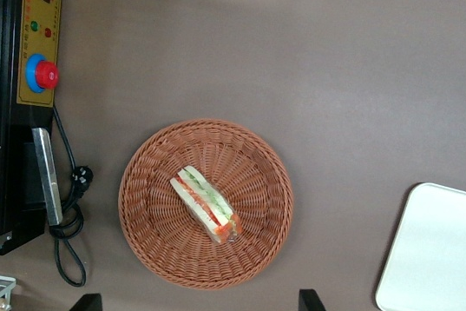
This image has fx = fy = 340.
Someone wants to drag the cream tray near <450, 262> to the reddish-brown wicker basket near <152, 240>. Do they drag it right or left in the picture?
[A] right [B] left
[B] left
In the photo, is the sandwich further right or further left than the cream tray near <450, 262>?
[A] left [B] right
[A] left
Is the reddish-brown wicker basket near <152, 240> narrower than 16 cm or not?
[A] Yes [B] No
[B] No
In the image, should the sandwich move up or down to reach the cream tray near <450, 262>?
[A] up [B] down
[B] down
